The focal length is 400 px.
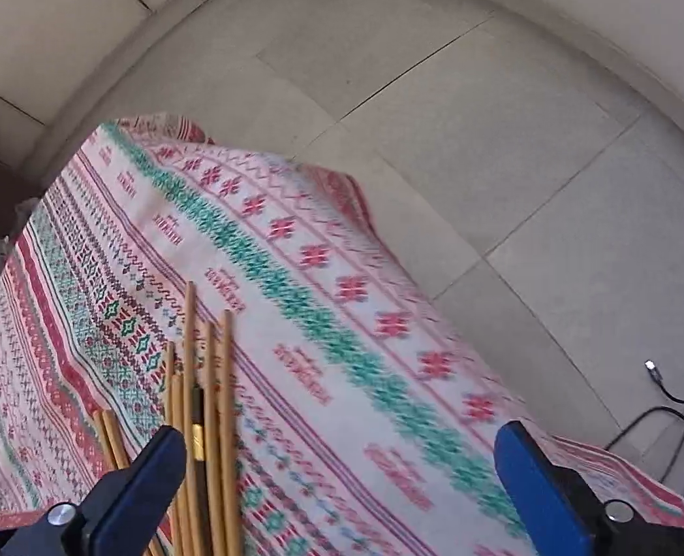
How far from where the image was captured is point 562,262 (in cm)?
41.2

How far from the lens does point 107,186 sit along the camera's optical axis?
0.30 meters

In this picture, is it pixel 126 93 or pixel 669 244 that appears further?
pixel 126 93

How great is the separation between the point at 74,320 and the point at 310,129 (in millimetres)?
441

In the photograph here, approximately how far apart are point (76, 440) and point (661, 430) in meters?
0.57

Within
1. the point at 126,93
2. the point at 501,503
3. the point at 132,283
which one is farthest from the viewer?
the point at 126,93

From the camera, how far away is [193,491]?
19.3 cm

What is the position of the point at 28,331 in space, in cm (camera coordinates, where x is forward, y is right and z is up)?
(29.2, -29.6, -4.1)

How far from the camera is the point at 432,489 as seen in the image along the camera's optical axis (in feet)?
0.51

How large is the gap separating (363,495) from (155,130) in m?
0.43

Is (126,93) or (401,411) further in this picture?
(126,93)

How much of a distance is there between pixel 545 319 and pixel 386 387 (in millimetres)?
303

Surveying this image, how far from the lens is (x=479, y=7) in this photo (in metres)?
0.56

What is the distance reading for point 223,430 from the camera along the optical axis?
0.652 feet

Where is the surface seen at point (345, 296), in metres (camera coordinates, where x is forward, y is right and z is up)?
(0.202, 0.002, -0.009)

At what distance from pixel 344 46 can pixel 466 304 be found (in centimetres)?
49.1

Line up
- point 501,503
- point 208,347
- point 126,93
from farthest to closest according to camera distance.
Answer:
point 126,93 > point 208,347 > point 501,503

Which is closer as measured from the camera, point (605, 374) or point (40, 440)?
point (40, 440)

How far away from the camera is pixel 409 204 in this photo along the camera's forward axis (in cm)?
49.5

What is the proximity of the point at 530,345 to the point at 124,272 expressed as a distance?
393 mm

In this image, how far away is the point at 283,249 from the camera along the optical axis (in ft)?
0.73

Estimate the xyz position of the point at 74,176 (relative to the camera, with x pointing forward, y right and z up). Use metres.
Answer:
(0.333, -0.269, 0.110)

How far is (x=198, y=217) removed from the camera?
0.25 m
